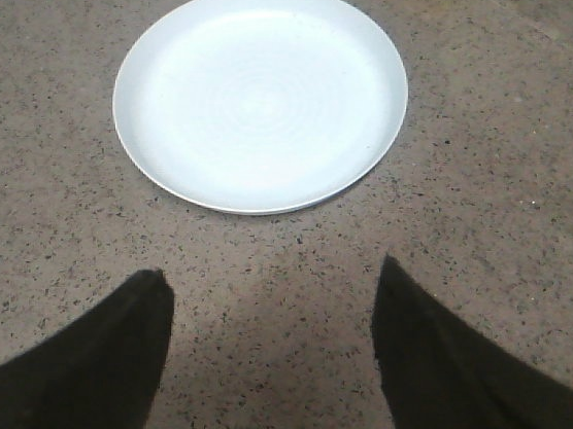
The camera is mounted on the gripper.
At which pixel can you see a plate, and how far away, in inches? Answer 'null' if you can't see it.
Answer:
[260, 96], 13 inches
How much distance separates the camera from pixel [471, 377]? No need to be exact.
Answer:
3 inches
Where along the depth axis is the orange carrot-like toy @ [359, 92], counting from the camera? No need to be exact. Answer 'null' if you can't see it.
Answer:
null
